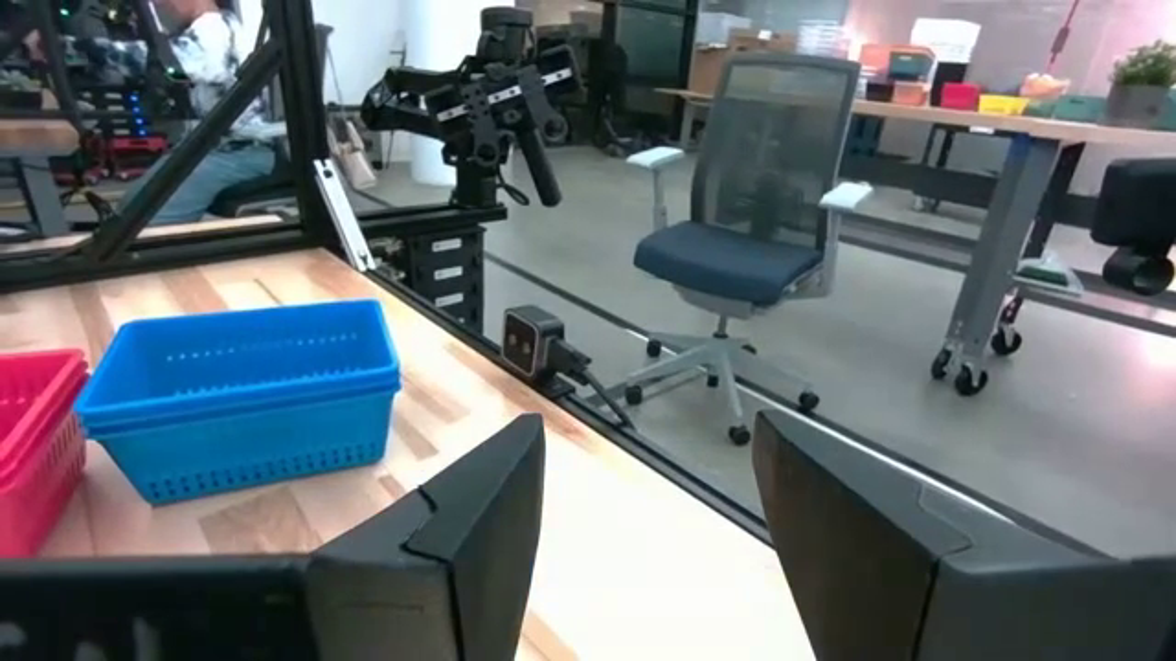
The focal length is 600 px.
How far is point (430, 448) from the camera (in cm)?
39.1
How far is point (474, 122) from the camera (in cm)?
74.7
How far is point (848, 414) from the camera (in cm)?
184.5
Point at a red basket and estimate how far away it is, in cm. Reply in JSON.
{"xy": [33, 450], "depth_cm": 27.7}
